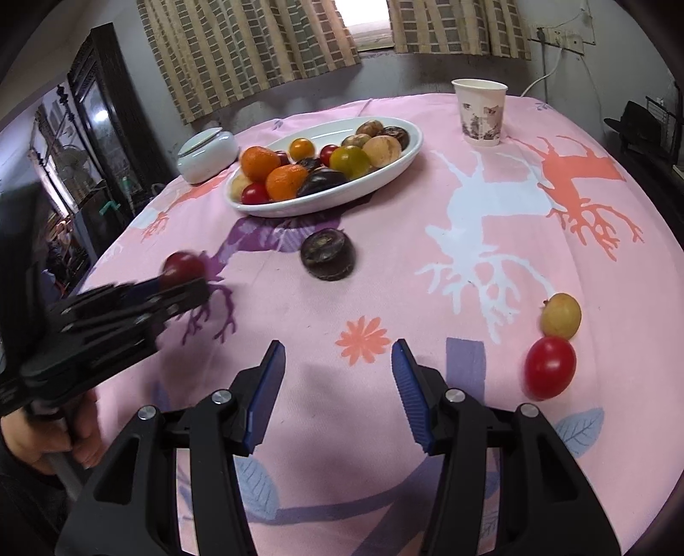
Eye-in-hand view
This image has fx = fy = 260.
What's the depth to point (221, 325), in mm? Point (221, 325) sits about 194 millimeters away.
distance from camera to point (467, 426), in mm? Around 61 millimeters.
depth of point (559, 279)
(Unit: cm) Its depth is about 13.2 centimeters.
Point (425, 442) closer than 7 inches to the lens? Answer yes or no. yes
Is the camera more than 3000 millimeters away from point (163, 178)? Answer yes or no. no
